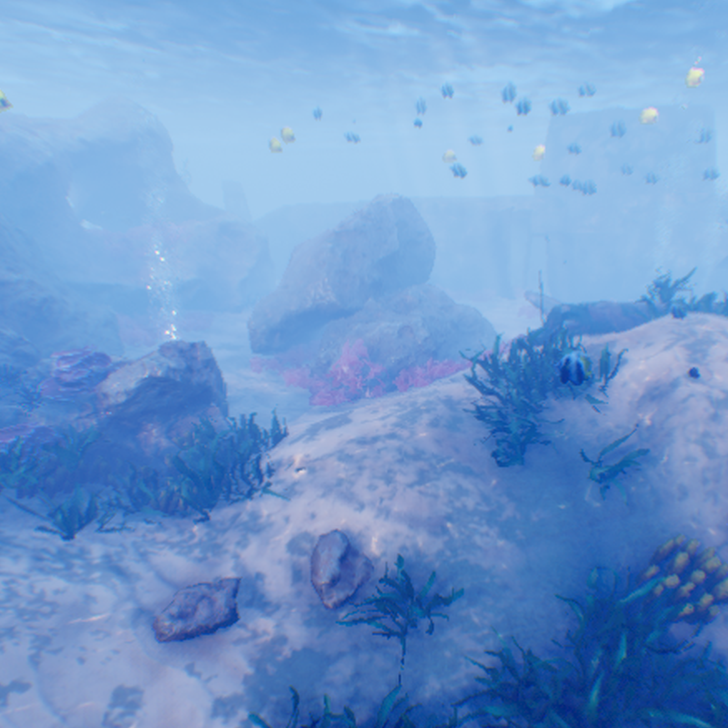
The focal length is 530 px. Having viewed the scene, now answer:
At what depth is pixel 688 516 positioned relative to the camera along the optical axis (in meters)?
8.02

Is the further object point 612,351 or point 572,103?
point 572,103

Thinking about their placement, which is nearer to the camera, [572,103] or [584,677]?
[584,677]

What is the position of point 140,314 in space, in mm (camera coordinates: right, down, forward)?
(-9875, -2034, 24568)

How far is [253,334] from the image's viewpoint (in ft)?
62.1

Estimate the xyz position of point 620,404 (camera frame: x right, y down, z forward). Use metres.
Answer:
(4.77, 0.78, 9.58)

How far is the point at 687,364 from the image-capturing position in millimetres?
9451

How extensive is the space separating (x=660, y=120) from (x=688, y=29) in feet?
31.3

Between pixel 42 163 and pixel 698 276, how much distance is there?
32.6 m

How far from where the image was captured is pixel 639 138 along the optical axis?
107ft

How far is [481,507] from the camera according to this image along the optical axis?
28.4 ft

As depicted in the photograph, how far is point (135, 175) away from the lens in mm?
29747

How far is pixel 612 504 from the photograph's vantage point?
8556mm

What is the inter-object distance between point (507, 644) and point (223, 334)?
1984cm

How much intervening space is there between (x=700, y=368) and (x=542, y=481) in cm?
356

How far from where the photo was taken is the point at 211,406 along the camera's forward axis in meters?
12.7

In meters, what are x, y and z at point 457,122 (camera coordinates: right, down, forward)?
(9.43, -23.45, 54.57)

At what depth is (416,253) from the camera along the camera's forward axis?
24.2m

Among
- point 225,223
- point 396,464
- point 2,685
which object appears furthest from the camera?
point 225,223

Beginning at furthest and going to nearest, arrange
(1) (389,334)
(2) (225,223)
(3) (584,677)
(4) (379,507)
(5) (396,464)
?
(2) (225,223), (1) (389,334), (5) (396,464), (4) (379,507), (3) (584,677)

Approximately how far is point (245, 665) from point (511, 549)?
4.26 metres

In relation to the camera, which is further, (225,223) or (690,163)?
(690,163)

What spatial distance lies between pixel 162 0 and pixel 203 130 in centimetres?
4990
